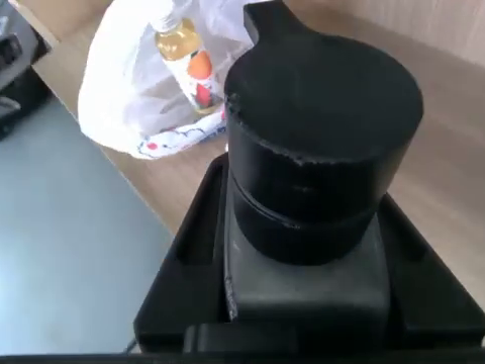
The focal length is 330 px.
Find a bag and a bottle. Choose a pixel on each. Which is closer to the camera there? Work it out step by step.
Bag: pixel (138, 117), depth ≈ 56.0 cm
Bottle: pixel (186, 56), depth ≈ 45.4 cm
Comparison: 45.4 < 56.0
Answer: bottle
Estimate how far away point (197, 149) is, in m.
0.53
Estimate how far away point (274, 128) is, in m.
0.05
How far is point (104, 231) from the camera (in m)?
1.39
